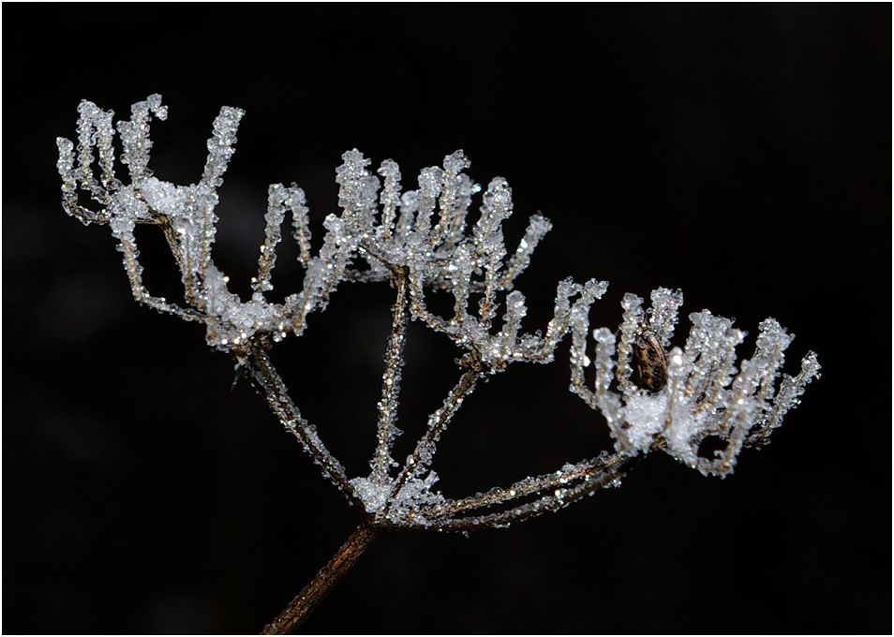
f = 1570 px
Depth of the dried seed pod from the viewer? -> Around 5.1 inches
What's the range from the camera to the thin branch seen at column 392, row 380? -> Around 5.1 inches
In this picture, how far from the camera is the point at column 403, row 247? -> Around 5.3 inches
3 inches: is the point at column 440, row 222 farther than that from the camera? -> Yes
Give me the direct distance from the thin branch seen at column 392, row 380 to the dried seed pod seen at column 648, row 362. -> Around 0.8 inches
please estimate depth for the point at column 634, row 345 -> Around 5.1 inches
